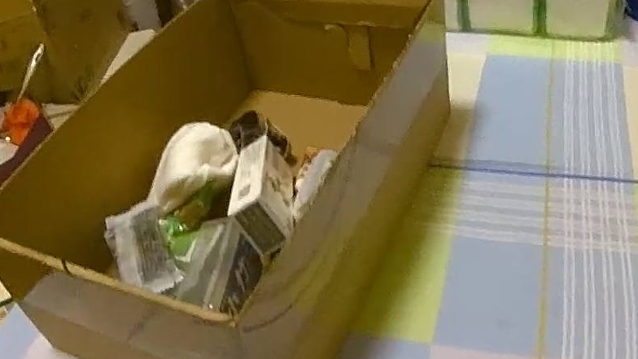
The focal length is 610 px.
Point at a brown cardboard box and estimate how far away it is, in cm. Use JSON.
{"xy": [345, 67], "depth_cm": 54.5}
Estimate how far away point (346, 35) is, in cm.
51.5
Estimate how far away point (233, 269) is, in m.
0.394
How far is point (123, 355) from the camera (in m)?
0.370
